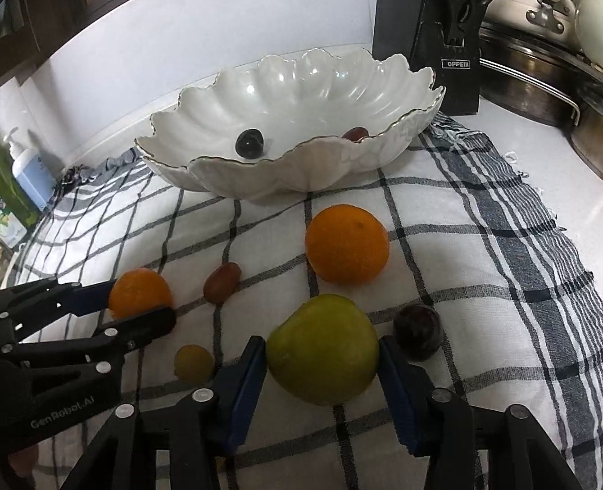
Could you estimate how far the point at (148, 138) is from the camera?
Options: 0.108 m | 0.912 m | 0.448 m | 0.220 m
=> 0.220 m
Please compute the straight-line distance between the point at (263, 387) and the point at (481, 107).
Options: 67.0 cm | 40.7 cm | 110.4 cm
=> 40.7 cm
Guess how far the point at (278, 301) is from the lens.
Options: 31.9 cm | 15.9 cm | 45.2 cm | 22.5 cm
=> 15.9 cm
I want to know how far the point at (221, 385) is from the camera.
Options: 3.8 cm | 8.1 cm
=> 8.1 cm
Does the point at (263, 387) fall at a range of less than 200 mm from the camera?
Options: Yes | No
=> Yes
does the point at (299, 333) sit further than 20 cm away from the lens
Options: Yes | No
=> No
